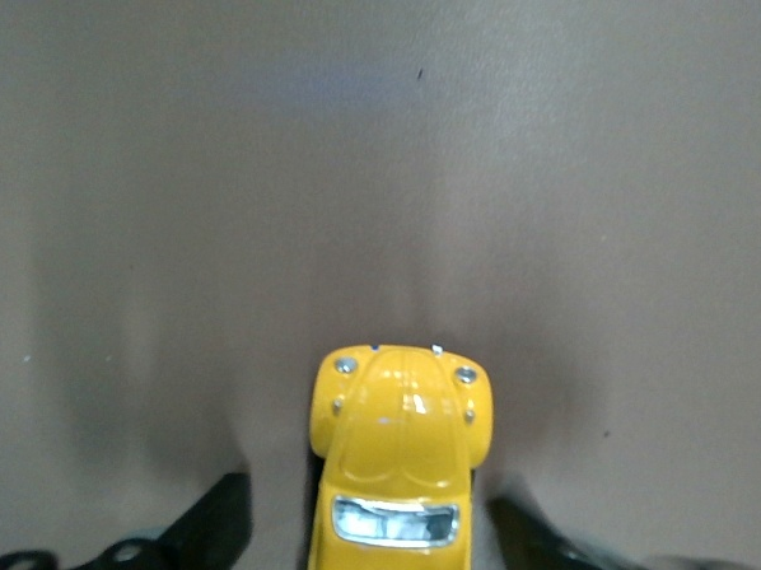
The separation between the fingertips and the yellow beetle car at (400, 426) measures 6 centimeters.
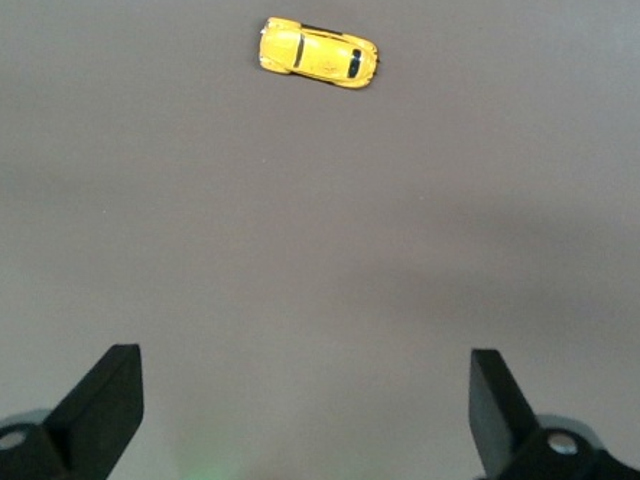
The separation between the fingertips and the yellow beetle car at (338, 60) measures 36 centimeters.
